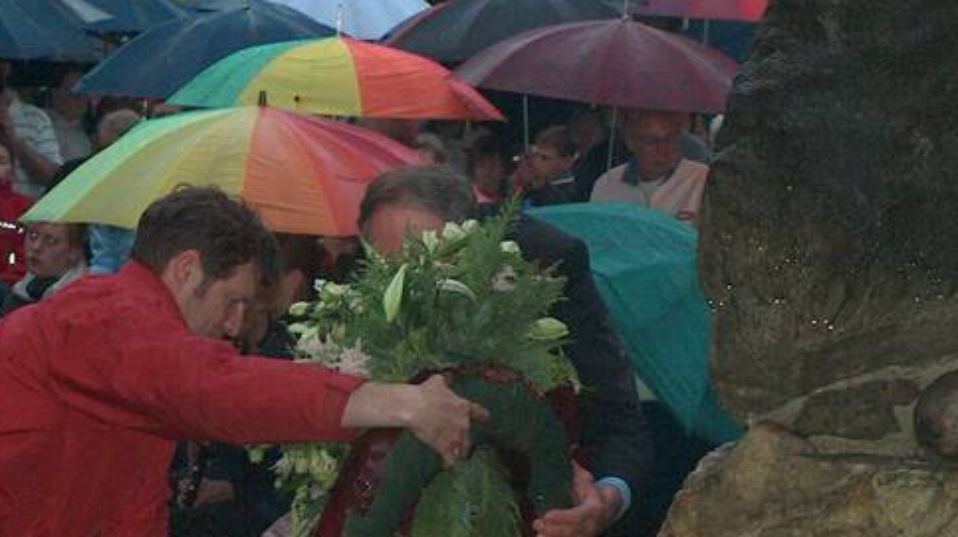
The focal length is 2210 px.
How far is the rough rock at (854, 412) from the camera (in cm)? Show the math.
Opposite edges: (798, 404), (913, 404)
Real size ≈ 24.3 cm
Size in the image = 913 - 798 = 115 px
Depth = focal length × real size / size in the image = 2210 × 24.3 / 115 = 467.0 cm
